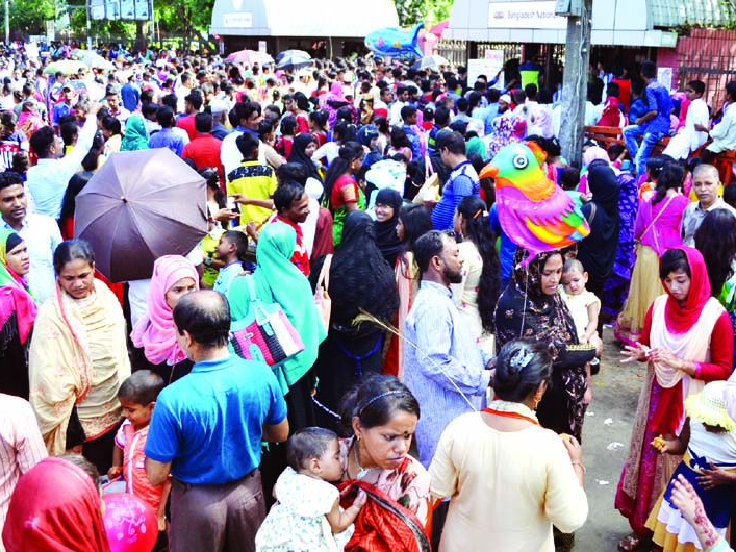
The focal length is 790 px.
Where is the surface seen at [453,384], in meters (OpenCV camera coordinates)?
(0.39, 0.50, 3.67)

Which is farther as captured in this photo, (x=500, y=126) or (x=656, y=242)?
(x=500, y=126)

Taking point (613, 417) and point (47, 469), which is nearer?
point (47, 469)

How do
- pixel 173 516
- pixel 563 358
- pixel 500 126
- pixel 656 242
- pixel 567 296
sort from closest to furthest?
pixel 173 516, pixel 563 358, pixel 567 296, pixel 656 242, pixel 500 126

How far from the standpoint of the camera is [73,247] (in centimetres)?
377

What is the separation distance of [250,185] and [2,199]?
2.01 meters

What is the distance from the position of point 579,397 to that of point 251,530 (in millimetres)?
1910

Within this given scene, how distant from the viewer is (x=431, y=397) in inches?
148

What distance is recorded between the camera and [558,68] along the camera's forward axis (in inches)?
680

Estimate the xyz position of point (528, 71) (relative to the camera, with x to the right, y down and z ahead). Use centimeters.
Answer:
(283, -361, 1407)

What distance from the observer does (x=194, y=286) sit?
3.99m

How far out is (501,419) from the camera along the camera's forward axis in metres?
2.67

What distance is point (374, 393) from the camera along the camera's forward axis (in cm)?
269

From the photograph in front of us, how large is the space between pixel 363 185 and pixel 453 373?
3.82m

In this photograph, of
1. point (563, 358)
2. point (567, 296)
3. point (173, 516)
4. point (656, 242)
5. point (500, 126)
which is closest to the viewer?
point (173, 516)

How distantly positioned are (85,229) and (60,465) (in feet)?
7.23

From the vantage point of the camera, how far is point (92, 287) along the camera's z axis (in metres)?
3.85

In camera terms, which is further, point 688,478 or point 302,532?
point 688,478

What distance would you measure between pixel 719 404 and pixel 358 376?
198 cm

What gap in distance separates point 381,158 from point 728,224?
393cm

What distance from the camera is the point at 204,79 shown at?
15444mm

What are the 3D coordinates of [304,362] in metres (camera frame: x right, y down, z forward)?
(-0.32, 0.44, 4.02)

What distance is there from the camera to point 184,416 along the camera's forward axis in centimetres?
283
